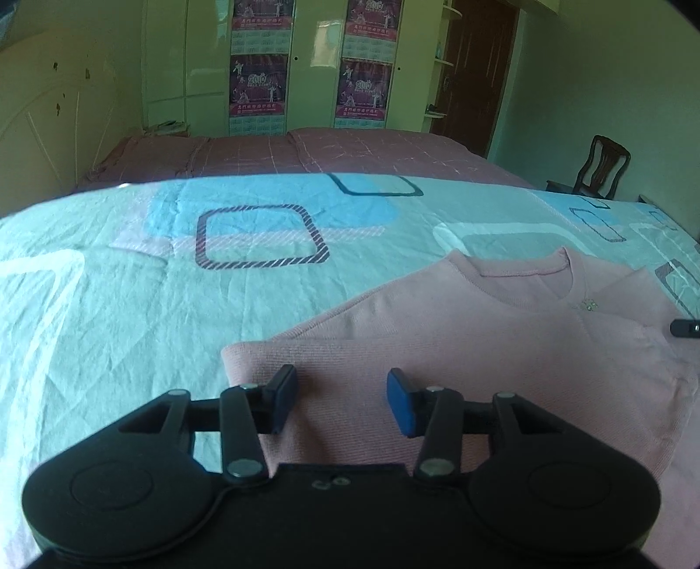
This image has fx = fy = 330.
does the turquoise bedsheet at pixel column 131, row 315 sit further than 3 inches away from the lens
Yes.
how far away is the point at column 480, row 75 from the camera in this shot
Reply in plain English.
Roughly 97.6 inches from the viewpoint.
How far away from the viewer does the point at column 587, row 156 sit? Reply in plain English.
Looks like 78.6 inches.
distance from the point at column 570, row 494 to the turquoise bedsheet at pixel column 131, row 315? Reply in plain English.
Roughly 8.8 inches.
